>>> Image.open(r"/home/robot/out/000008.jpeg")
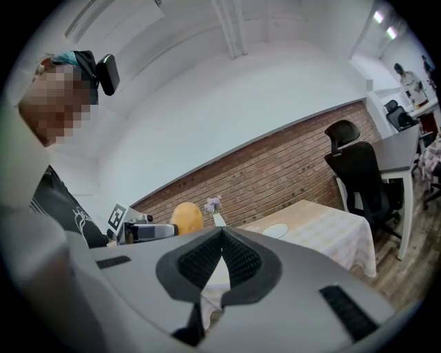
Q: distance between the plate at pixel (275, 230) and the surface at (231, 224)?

58.3 centimetres.

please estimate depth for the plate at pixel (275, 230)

54.2 centimetres.

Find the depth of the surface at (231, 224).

104.6 centimetres.

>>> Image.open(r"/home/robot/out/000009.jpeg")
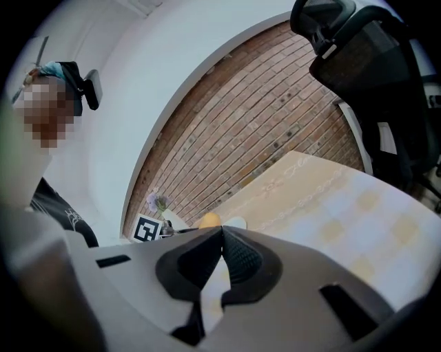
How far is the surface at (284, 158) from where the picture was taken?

44.0 centimetres.

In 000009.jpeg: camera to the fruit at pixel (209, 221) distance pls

25.4 centimetres.

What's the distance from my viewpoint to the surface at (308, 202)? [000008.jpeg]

64.9 centimetres.

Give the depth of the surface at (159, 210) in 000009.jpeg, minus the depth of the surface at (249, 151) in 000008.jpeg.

-54.3 centimetres.

